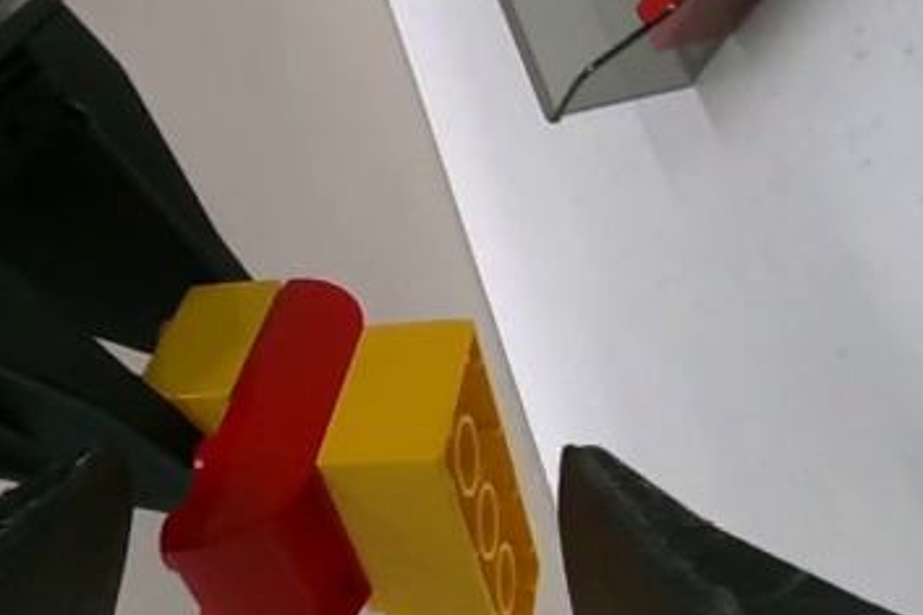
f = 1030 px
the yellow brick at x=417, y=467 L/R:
Right
